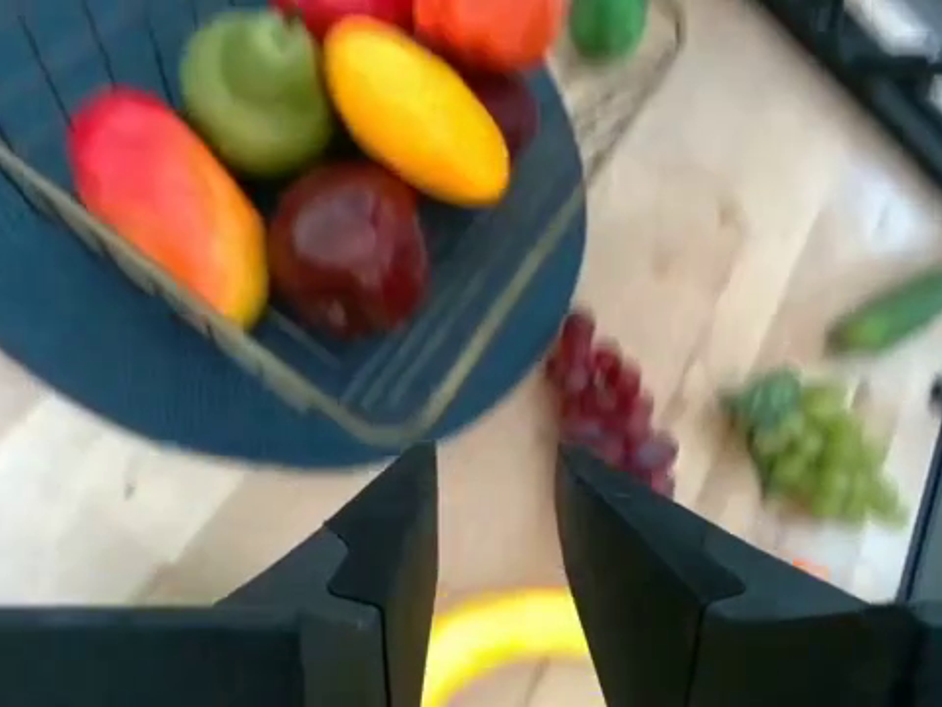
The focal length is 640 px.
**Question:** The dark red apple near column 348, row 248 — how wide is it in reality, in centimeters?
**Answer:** 7.1 centimeters, roughly.

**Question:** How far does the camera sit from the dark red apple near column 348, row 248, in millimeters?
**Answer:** Roughly 276 millimeters from the viewpoint.

